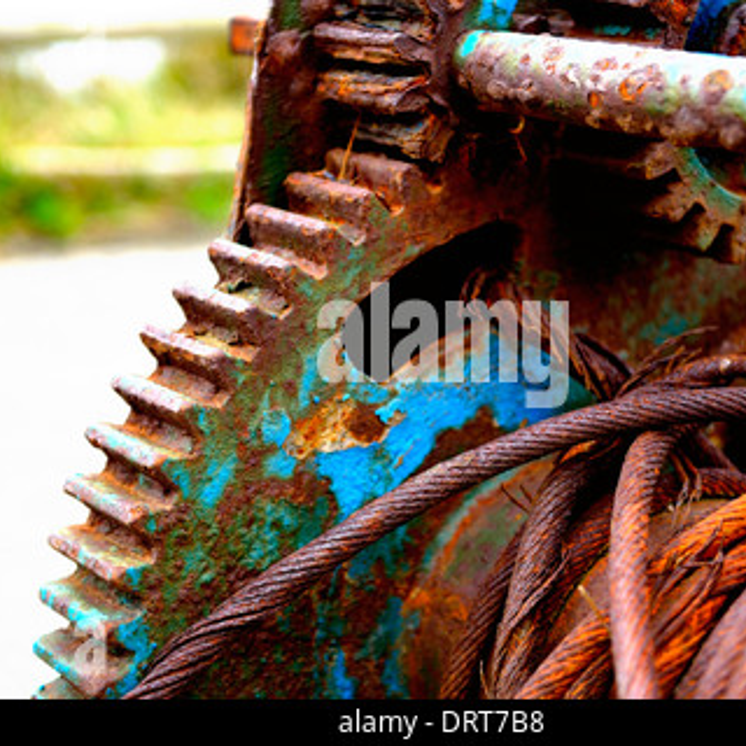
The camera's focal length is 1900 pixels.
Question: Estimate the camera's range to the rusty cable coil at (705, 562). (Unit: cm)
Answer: 82.5 centimeters

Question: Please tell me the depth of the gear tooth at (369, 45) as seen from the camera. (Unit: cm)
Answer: 89.4 centimeters

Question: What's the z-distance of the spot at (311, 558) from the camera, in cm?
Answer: 87.3 centimeters

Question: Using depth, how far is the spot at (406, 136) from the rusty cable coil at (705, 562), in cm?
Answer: 24.6 centimeters

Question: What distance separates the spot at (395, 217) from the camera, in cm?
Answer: 90.6 centimeters

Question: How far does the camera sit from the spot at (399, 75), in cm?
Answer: 89.7 centimeters

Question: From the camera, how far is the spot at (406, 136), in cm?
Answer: 89.8 centimeters

